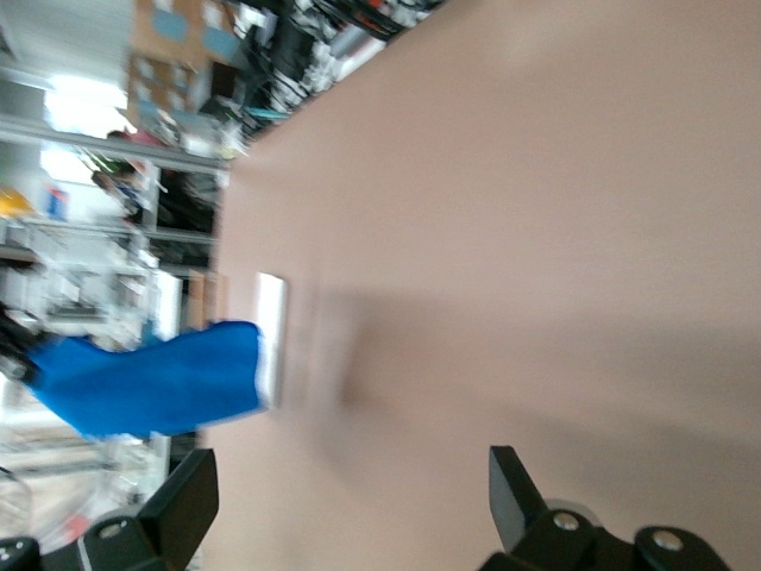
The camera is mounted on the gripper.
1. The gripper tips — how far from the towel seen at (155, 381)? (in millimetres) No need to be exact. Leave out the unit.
414
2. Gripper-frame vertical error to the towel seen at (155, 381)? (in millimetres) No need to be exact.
down: 81
